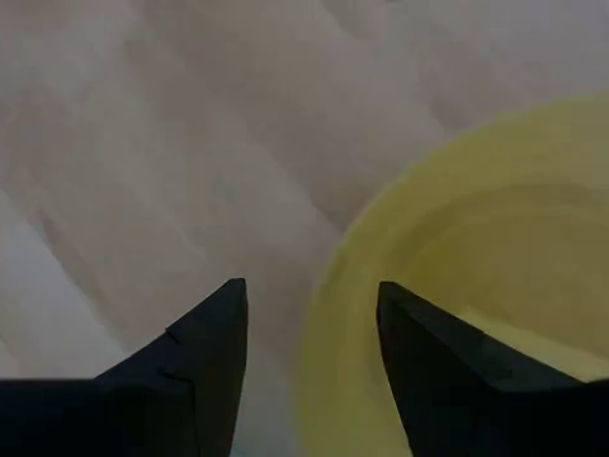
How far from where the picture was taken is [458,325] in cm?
7.9

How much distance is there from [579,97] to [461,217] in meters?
0.045

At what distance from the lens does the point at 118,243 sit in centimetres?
14.9

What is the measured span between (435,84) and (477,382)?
0.093 meters

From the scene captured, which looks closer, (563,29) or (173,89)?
(563,29)

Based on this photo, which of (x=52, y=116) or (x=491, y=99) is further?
(x=52, y=116)

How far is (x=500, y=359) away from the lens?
66 mm

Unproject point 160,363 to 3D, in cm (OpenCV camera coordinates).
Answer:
(-2.3, 2.1, 6.3)

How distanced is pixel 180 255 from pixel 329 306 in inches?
2.17

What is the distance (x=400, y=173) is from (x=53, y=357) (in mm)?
148

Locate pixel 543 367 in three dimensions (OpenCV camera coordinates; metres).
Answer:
(0.036, 0.021, 0.065)

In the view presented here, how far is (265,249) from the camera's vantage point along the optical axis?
0.452 feet

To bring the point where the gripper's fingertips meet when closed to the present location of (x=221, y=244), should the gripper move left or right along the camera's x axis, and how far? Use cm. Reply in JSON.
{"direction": "left", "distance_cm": 3.0}

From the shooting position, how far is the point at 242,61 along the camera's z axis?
5.44 inches

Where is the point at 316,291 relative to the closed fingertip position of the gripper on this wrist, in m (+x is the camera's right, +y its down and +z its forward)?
(0.002, 0.001, 0.025)

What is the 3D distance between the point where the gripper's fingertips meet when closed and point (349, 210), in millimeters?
36

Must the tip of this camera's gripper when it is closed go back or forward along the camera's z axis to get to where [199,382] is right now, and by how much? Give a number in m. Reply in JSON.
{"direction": "back", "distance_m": 0.047}

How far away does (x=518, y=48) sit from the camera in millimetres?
122

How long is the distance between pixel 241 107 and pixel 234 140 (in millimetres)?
11

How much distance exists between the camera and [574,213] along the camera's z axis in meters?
0.118

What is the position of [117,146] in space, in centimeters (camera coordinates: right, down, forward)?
(-7.0, -3.0, 14.8)

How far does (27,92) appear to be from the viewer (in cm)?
15.5

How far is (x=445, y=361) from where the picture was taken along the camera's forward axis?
0.071 metres

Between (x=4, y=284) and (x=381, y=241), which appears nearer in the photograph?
(x=381, y=241)
